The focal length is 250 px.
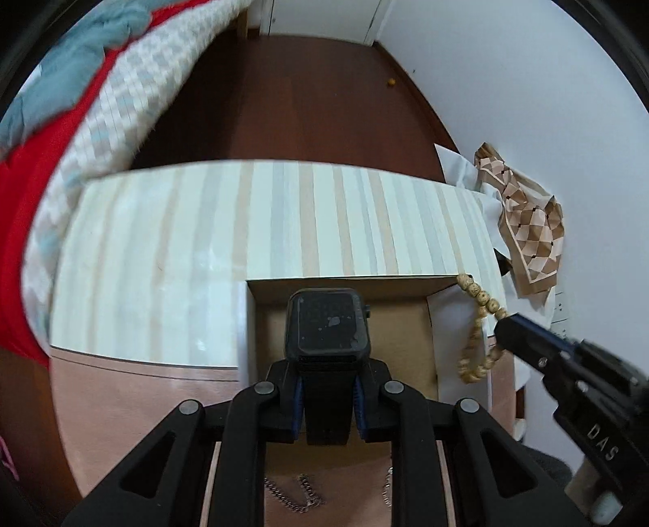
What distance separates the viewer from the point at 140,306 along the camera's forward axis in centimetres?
18.2

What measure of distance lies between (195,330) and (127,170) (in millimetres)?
307

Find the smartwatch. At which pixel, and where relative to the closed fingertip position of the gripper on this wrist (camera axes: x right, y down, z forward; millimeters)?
[327,324], offset (1, -16, -36)

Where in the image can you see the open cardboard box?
[345, 284]

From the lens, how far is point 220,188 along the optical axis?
0.23 metres

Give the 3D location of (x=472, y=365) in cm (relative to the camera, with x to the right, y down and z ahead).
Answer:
(11.9, 7.4, 16.8)

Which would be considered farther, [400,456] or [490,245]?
[490,245]

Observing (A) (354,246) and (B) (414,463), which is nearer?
(B) (414,463)

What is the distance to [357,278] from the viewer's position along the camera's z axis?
16.5cm

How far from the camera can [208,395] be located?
0.574ft

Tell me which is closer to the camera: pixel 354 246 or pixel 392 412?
pixel 392 412

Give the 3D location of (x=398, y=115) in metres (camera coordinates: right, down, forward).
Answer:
(0.381, -0.838, 1.073)

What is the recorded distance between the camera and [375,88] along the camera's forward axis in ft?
3.70

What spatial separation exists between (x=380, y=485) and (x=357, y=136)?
3.645 ft

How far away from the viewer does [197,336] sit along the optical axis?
18.9cm

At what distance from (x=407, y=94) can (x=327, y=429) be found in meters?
1.70

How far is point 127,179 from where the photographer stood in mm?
212

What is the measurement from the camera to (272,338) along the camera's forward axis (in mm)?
200
